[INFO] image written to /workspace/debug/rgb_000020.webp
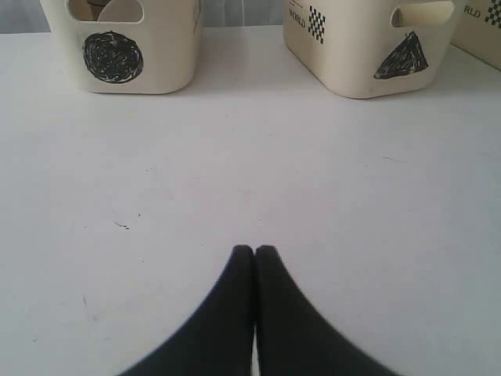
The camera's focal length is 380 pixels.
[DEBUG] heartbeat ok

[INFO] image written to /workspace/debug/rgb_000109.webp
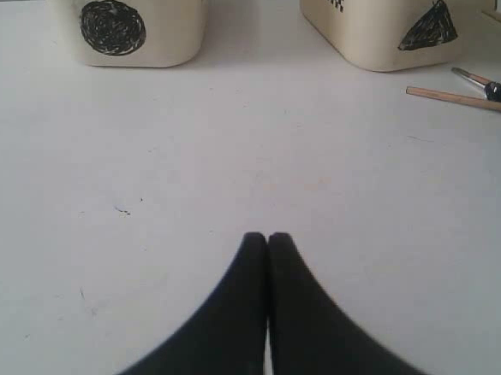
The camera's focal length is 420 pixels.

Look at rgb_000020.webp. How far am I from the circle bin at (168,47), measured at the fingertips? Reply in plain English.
Distance from the claw tips to the circle bin at (168,47) is estimated at 0.376 m.
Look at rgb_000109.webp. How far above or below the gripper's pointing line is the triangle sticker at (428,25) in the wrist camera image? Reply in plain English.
In gripper coordinates, the vertical delta from the gripper's pointing axis to the triangle sticker at (428,25) is 0.038 m up.
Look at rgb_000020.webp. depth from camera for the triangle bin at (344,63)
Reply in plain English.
The triangle bin at (344,63) is at a depth of 0.455 m.
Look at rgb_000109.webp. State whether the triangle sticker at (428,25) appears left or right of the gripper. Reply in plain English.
For alignment with the triangle sticker at (428,25), the direction of travel is right.
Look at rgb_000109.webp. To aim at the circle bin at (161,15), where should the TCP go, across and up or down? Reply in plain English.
Centering the claw on the circle bin at (161,15) means moving it 0.105 m left and 0.050 m up.
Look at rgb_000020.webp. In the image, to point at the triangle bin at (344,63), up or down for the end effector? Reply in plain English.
In the gripper's camera frame, the direction toward the triangle bin at (344,63) is up.
